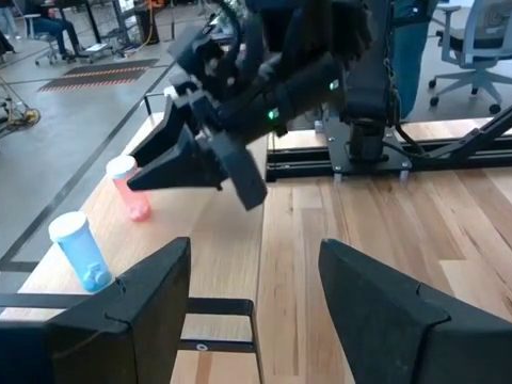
(1) gripper to the pink bottle: go left or go right? Format: JSON
Solution: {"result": "left"}
(2) With 300 mm more along my pointing direction, would I still be short of the white cap seen at x=70, y=222? Format: JSON
Solution: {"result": false}
(3) Which way must you shift to be aligned with the white cap seen at x=70, y=222: left or right? Format: JSON
Solution: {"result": "left"}
